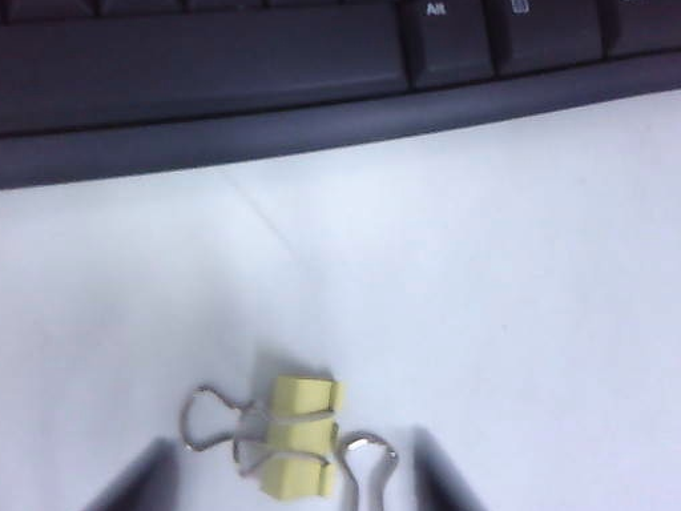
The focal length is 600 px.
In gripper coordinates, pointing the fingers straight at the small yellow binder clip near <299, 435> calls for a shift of 3mm left and 34mm down.
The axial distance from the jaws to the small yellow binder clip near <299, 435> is 32mm.
